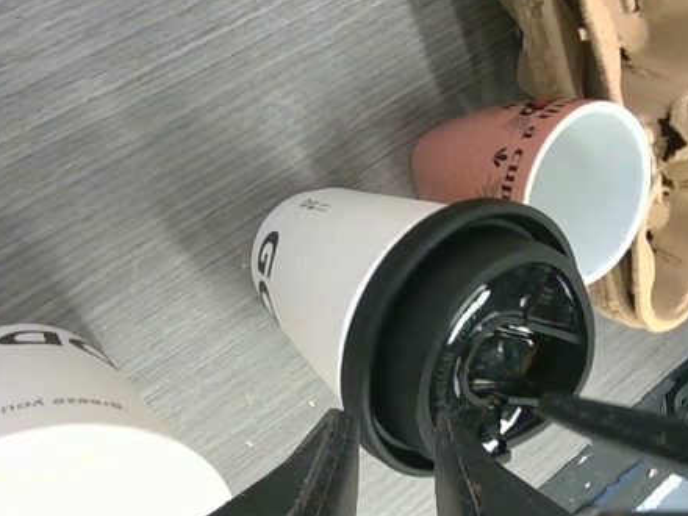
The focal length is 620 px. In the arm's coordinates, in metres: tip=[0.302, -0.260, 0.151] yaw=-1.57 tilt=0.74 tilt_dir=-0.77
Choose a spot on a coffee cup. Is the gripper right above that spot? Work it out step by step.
Coffee cup: pixel (429, 308)
Spot straight below the gripper: (348, 388)
Offset right in the image ≈ 0.015 m
Offset up in the image ≈ 0.024 m
Image right, in the arm's axes = (cos(yaw), sin(yaw)) = (cos(-1.57), sin(-1.57)) = (0.001, -1.000)
Image up, in the arm's axes = (-sin(yaw), cos(yaw)) = (1.000, 0.001)
Move = offset right * image right + offset up * image up = 0.015 * (0.001, -1.000) + 0.024 * (1.000, 0.001) = (0.024, -0.015) m
New position = tip + move = (0.302, -0.260) + (0.024, -0.015) = (0.326, -0.275) m
Distance to move = sqrt(0.024^2 + (-0.015)^2) = 0.028 m
Lined up (within 0.02 m)? 0.028 >= 0.02, so no
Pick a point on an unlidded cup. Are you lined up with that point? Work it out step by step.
Unlidded cup: pixel (28, 433)
Spot straight below the gripper: (348, 388)
Offset right in the image ≈ -0.075 m
Offset up in the image ≈ 0.006 m, after correcting for the viewing angle (in raw pixels, the point is below the landing spot)
Image right, in the arm's axes = (cos(yaw), sin(yaw)) = (cos(-1.57), sin(-1.57)) = (0.001, -1.000)
Image up, in the arm's axes = (-sin(yaw), cos(yaw)) = (1.000, 0.001)
Move = offset right * image right + offset up * image up = -0.075 * (0.001, -1.000) + 0.006 * (1.000, 0.001) = (0.006, 0.075) m
New position = tip + move = (0.302, -0.260) + (0.006, 0.075) = (0.308, -0.185) m
Distance to move = sqrt(0.006^2 + 0.075^2) = 0.075 m
Lined up (within 0.02 m)? 0.075 >= 0.02, so no
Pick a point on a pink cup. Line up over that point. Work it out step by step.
Pink cup: pixel (568, 157)
Spot straight below the gripper: (348, 388)
Offset right in the image ≈ 0.132 m
Offset up in the image ≈ 0.053 m
Image right, in the arm's axes = (cos(yaw), sin(yaw)) = (cos(-1.57), sin(-1.57)) = (0.001, -1.000)
Image up, in the arm's axes = (-sin(yaw), cos(yaw)) = (1.000, 0.001)
Move = offset right * image right + offset up * image up = 0.132 * (0.001, -1.000) + 0.053 * (1.000, 0.001) = (0.053, -0.132) m
New position = tip + move = (0.302, -0.260) + (0.053, -0.132) = (0.355, -0.392) m
Distance to move = sqrt(0.053^2 + (-0.132)^2) = 0.142 m
Already lined up (within 0.02 m)? 0.142 >= 0.02, so no
